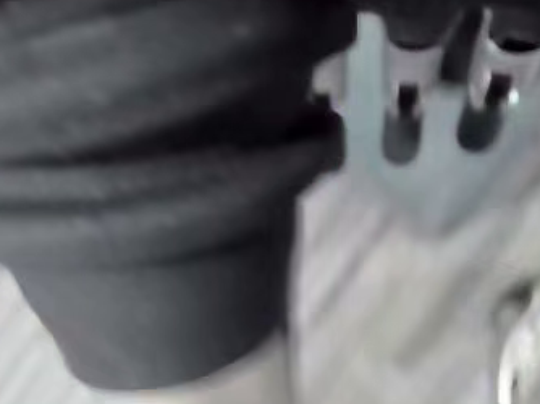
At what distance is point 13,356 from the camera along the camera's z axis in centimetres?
82.5

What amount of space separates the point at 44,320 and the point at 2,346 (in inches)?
35.08

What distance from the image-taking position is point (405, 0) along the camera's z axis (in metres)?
0.065

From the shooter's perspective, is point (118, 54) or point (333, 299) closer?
point (118, 54)

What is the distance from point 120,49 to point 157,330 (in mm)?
29

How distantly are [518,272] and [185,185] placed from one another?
0.566 metres

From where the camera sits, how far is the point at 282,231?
56 millimetres

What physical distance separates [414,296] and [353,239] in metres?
0.105

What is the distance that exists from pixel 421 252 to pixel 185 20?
0.572m

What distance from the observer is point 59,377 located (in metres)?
0.777

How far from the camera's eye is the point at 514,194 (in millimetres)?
539

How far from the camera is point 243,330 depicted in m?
0.057

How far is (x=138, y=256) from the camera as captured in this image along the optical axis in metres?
0.051

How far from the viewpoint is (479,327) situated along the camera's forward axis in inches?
21.05

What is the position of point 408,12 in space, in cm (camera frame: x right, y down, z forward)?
(2.0, -2.7, 6.8)

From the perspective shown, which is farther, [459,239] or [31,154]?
[459,239]

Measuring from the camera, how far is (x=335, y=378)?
598 mm

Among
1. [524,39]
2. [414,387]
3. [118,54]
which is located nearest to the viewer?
[118,54]

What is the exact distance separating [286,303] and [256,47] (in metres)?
0.032

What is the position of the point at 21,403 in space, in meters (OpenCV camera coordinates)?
(-0.362, 0.299, 0.799)

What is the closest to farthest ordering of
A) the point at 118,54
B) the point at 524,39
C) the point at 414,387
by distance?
the point at 118,54 → the point at 524,39 → the point at 414,387

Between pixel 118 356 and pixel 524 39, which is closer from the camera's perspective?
pixel 118 356

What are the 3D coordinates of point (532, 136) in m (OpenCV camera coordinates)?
(0.306, -0.077, 0.534)
